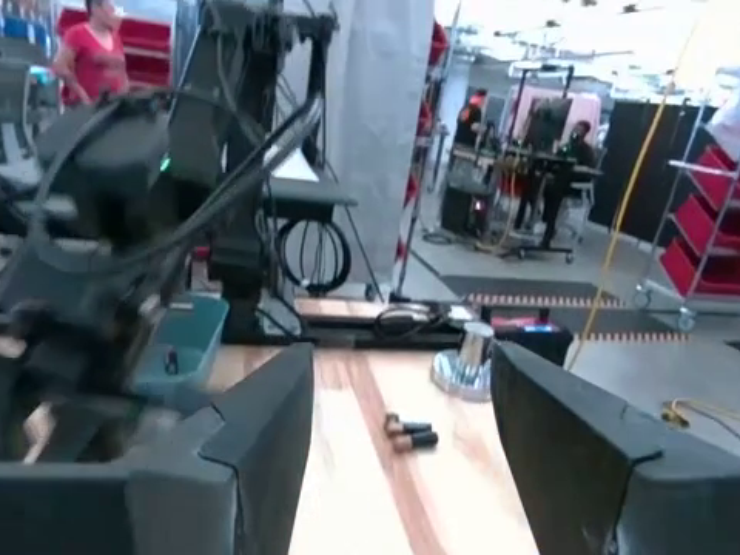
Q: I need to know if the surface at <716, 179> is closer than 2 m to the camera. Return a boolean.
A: false
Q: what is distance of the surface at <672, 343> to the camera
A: 3.41 m
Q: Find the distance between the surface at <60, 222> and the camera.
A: 0.24 m
